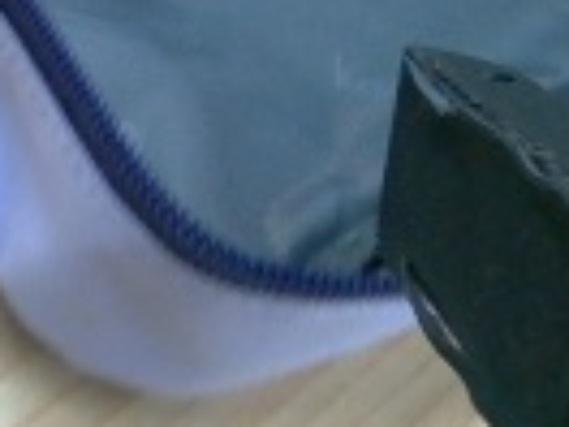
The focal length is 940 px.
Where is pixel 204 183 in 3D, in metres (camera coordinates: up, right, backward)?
(0.005, -0.014, -0.163)

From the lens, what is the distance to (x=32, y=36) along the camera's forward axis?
0.404ft

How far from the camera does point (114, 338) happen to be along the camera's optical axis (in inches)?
5.20

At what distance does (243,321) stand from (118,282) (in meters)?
0.017

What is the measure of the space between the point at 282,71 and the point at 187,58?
0.068 feet

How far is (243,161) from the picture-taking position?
0.561 ft

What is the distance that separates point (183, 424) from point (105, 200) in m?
0.050

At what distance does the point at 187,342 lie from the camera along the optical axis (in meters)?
0.130

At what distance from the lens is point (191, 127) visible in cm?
17.0

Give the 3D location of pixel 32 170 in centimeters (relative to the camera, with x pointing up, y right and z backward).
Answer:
(0.6, -3.5, -12.9)

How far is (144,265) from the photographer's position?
0.393 ft

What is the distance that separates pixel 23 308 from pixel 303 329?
0.136 feet

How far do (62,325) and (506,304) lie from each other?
0.226 ft

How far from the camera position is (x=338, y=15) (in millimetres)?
206

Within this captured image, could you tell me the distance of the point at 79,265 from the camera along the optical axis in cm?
12.7

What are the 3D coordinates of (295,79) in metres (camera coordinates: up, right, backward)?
(0.027, 0.002, -0.191)

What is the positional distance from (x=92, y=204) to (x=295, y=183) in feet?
0.193

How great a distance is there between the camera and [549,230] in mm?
83
